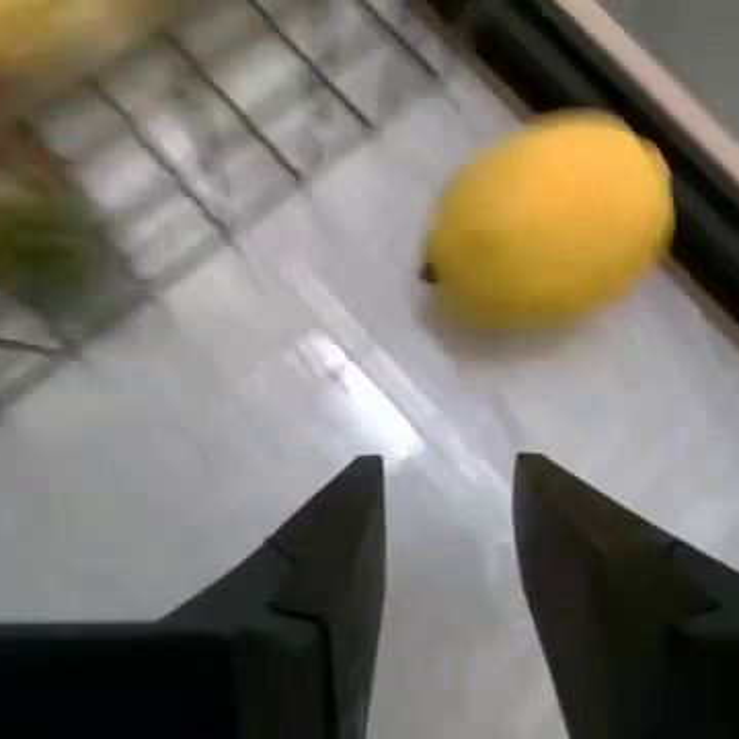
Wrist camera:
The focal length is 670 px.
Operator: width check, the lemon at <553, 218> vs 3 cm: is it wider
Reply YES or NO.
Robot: YES
